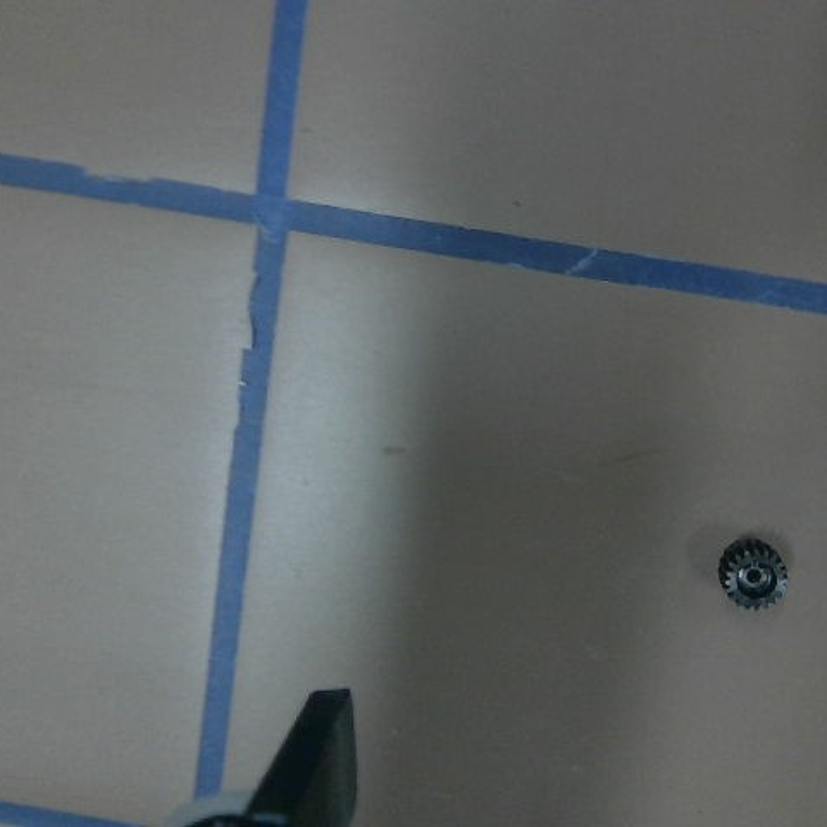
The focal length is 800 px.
Question: Robot self-check: advance 20 centimetres in gripper direction; still short of the small black toothed bearing gear seen at <753, 572>? Return a boolean.
Answer: False

Question: which way to nudge the arm for the small black toothed bearing gear seen at <753, 572>, left or right
Answer: right

